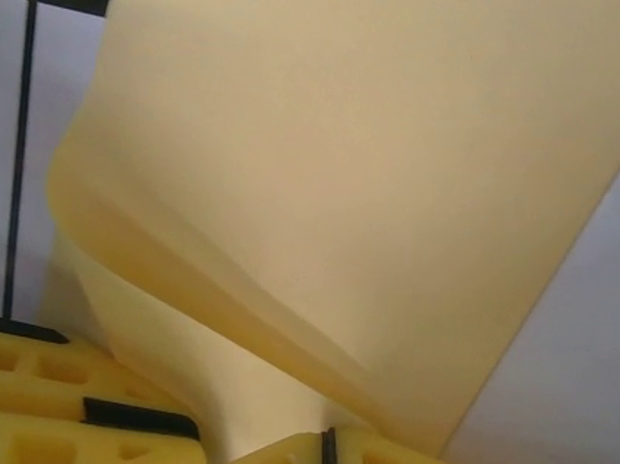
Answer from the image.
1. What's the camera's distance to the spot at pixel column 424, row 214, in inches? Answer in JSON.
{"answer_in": 3.4}
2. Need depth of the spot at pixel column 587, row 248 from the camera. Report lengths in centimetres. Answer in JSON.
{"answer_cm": 7.5}
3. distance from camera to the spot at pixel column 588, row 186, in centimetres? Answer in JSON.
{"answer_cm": 7.4}
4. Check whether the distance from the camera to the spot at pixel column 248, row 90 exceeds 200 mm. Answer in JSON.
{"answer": false}
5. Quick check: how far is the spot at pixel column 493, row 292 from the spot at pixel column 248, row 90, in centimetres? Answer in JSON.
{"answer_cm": 5.2}
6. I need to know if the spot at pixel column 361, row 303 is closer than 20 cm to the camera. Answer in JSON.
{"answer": true}
